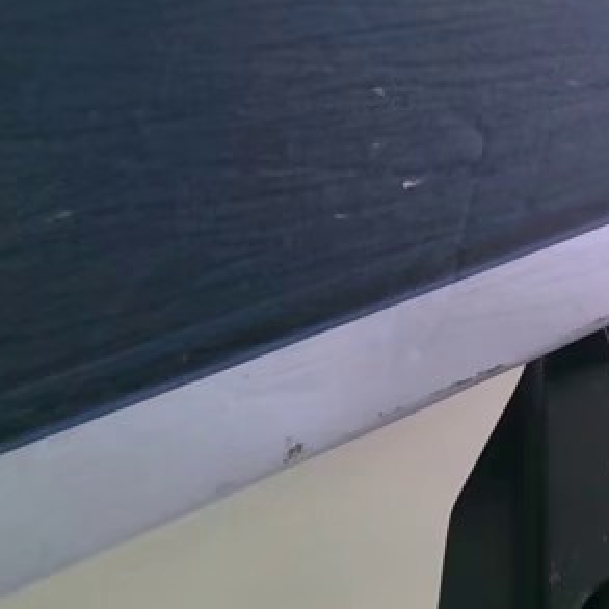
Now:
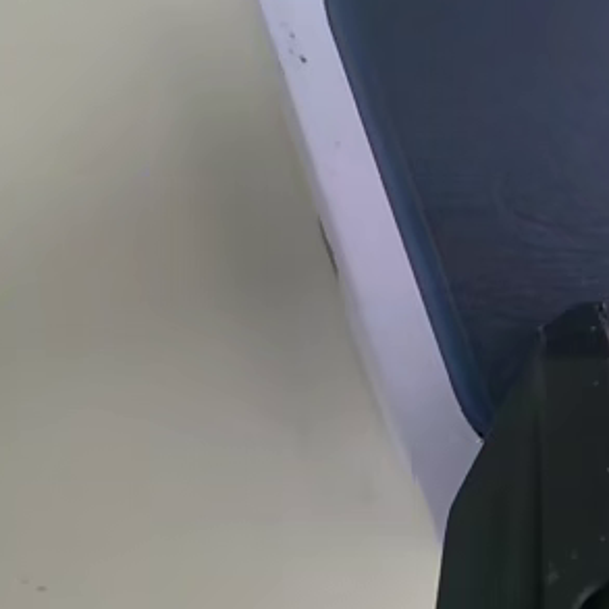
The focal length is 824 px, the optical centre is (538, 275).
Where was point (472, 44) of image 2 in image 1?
out of view
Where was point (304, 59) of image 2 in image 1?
out of view
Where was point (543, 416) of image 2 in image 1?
on the gripper
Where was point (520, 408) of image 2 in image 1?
on the gripper
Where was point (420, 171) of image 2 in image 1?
out of view
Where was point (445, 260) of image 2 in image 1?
out of view
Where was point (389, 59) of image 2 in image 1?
out of view
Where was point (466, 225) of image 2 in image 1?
out of view
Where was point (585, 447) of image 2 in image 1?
on the gripper
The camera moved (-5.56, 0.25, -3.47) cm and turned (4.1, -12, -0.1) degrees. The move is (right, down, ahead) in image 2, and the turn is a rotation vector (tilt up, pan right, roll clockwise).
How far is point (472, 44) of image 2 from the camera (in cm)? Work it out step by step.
In image 1: out of view, so can't triangulate
Depth ≈ 10.7 cm
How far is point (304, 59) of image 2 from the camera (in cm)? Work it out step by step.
In image 1: out of view, so can't triangulate
Depth ≈ 10.3 cm
